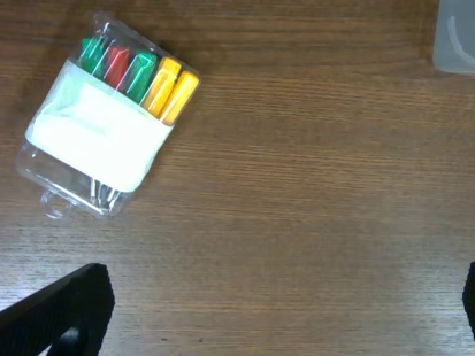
What's the actual width across the container at (122, 91)?
A. 6.9 cm
B. 4.3 cm
C. 10.9 cm
D. 17.2 cm
A
Give me the range from the camera to the container at (122, 91).
A. 39.3 cm
B. 21.8 cm
B
